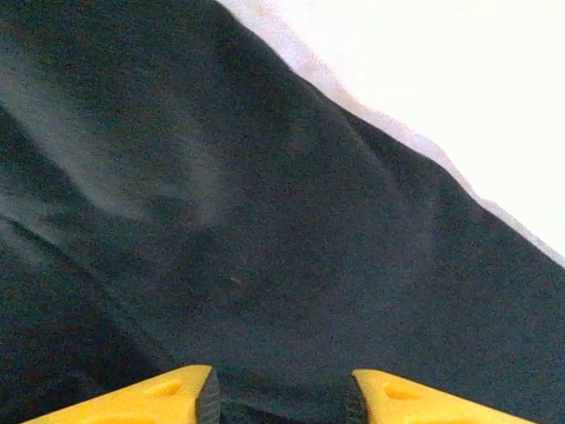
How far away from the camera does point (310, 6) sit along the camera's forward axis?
140 mm

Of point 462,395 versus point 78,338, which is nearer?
point 78,338

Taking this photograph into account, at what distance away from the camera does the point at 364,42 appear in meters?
0.148

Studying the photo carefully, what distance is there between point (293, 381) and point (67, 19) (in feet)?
0.435

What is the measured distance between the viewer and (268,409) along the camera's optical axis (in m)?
0.163

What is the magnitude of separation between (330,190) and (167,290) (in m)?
0.060

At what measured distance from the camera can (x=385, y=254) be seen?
0.541 ft

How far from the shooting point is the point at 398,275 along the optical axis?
0.556 feet

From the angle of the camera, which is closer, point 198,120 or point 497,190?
point 198,120

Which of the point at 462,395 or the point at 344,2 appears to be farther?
the point at 462,395

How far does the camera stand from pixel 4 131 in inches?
4.67

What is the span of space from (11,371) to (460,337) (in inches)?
6.38

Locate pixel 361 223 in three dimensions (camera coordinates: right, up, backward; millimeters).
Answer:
(27, -4, -158)

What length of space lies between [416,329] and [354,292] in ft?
0.111

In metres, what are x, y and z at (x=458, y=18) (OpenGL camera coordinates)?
(0.059, 0.064, -0.155)

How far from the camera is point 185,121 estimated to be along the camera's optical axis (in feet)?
0.438

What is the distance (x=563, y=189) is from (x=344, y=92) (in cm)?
10.6

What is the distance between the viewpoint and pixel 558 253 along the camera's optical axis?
0.196 meters

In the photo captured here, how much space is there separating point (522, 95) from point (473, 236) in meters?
0.054

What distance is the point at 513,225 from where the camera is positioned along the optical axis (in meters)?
0.185

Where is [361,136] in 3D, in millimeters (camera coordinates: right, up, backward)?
(26, 24, -151)
